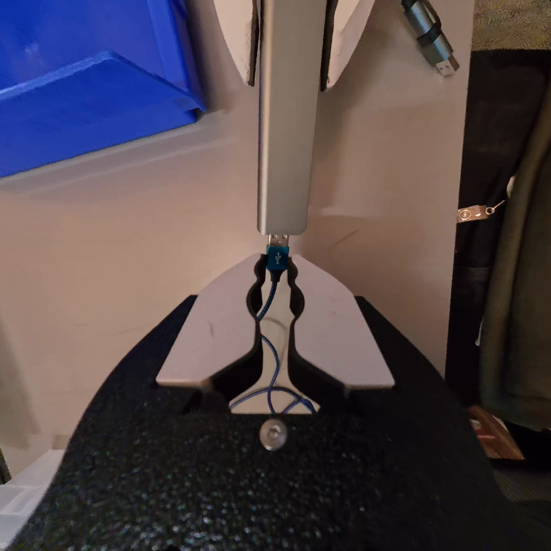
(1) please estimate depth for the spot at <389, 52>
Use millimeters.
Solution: 178 millimeters.
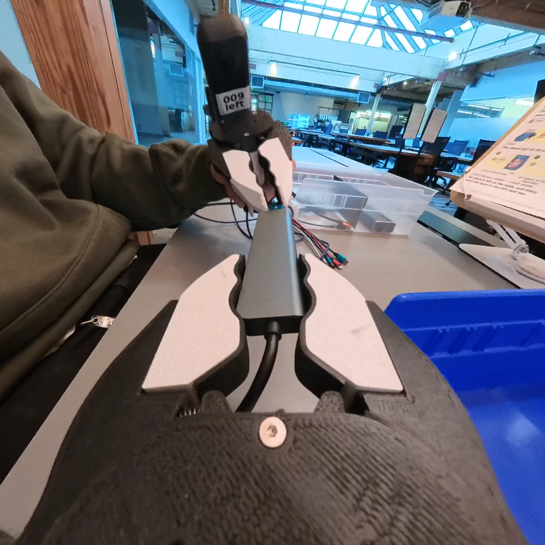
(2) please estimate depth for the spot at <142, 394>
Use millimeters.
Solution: 61 millimeters.
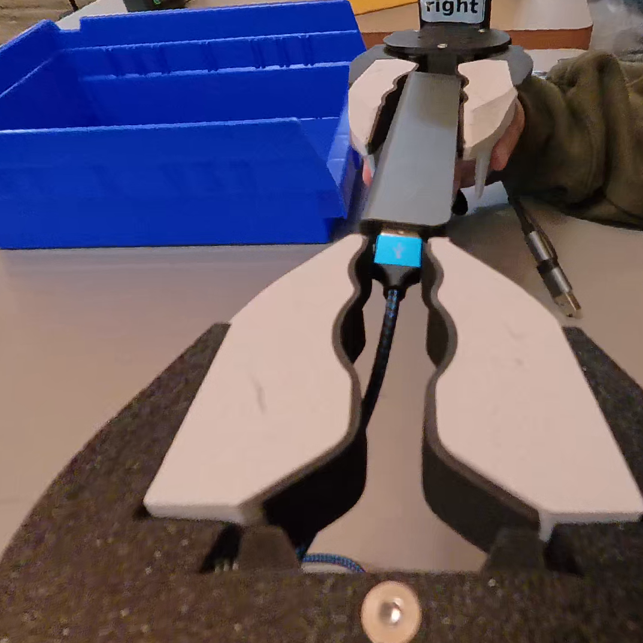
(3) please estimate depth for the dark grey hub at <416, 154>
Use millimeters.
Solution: 171 millimeters.
